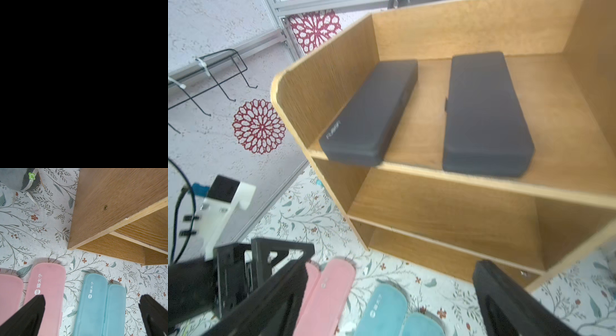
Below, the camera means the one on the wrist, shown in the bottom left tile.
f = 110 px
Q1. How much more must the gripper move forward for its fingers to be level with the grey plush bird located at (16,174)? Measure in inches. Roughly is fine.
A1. approx. 7 in

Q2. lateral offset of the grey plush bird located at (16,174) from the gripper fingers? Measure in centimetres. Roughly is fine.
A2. left by 15 cm

